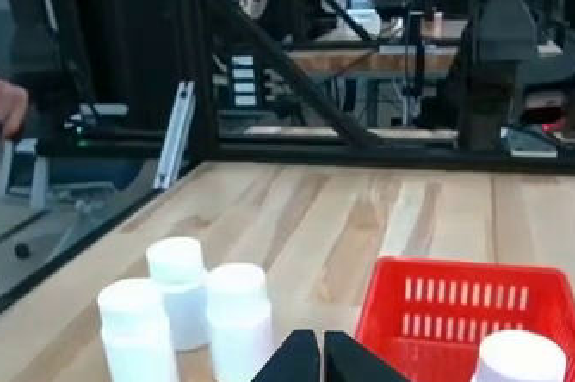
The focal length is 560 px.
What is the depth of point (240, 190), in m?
0.67
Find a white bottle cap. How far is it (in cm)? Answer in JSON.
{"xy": [524, 360], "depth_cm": 25.6}
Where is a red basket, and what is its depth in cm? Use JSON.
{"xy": [439, 303], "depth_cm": 36.4}
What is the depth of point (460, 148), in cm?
68.4
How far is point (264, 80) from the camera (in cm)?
183.9
